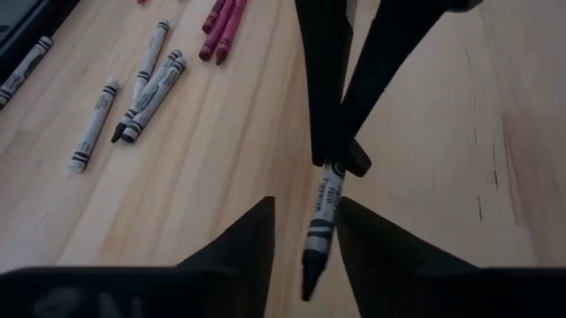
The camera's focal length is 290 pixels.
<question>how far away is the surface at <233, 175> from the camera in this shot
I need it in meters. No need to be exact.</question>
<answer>The depth is 0.18 meters.</answer>
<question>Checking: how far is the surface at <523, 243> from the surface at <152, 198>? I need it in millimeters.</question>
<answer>They're about 207 millimeters apart.</answer>
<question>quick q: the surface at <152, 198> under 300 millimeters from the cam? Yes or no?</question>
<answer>Yes.</answer>
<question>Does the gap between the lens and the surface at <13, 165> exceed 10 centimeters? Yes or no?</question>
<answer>Yes.</answer>
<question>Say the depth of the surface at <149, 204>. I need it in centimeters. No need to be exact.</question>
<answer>Close to 18 centimeters.</answer>
